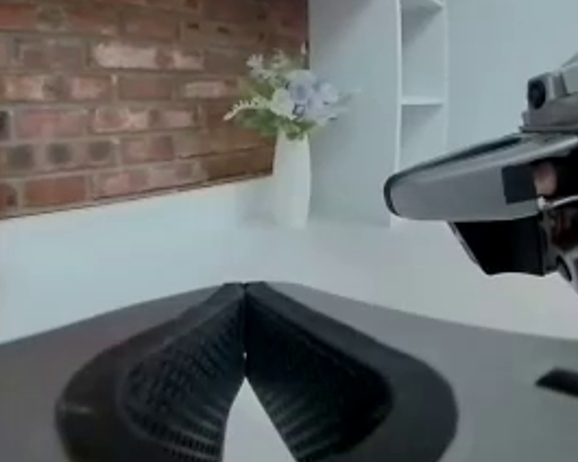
The spot at pixel 105,129 is at a depth of 20.0 inches.
Seen from the camera, the spot at pixel 142,151 lies at a depth of 22.6 inches.
Along the camera's viewing axis, the spot at pixel 164,258 is 20.8 inches out.
The distance separating the spot at pixel 164,258 and the spot at pixel 531,5 is roughly 38.9 inches.
The extra depth of the spot at pixel 531,5 over the spot at pixel 400,199 is 16.3 inches.
